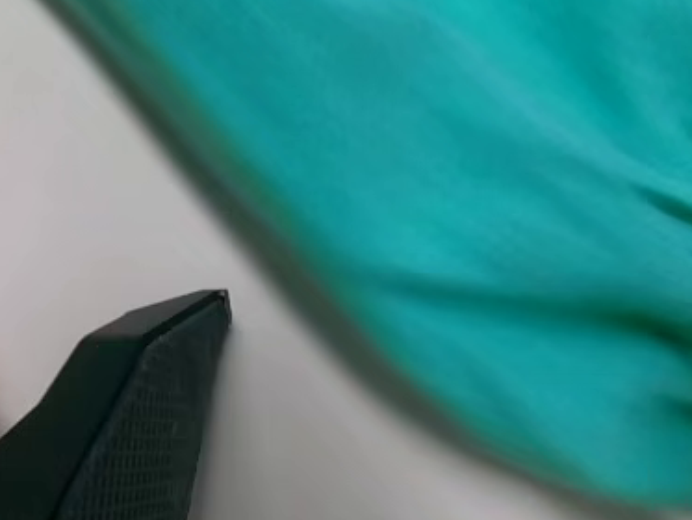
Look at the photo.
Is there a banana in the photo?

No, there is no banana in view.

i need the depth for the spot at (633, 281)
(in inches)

3.8 inches.

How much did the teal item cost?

Can't tell from the photo

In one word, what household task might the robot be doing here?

Folding

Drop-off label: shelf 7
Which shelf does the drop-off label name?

Shelf 7

